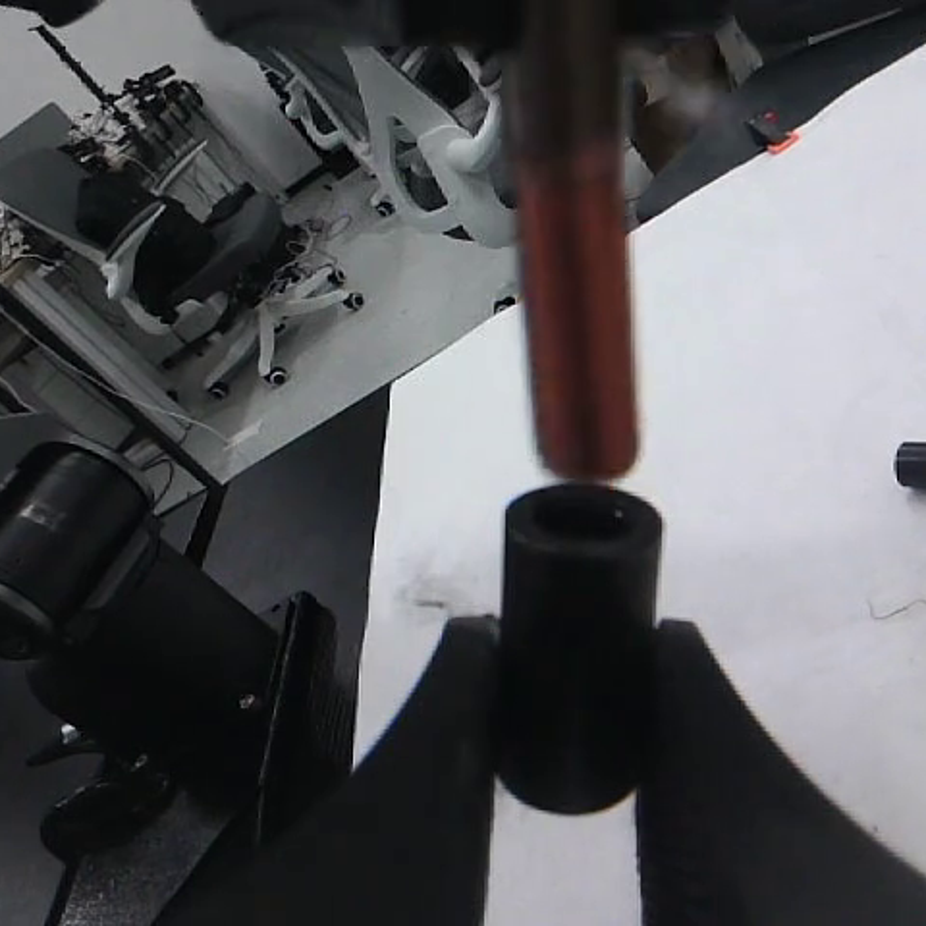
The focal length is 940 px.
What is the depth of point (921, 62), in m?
0.579
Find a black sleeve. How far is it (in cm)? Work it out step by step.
Pixel: (581, 600)
Edges: (497, 645), (653, 654)
Size in the image = √((653 - 497)² + (654 - 645)²) = 156 px
Real size ≈ 1.8 cm
Distance = focal length · real size / size in the image = 940 · 1.8 / 156 = 10.8 cm
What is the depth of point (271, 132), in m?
3.130
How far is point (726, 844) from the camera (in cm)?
7.0
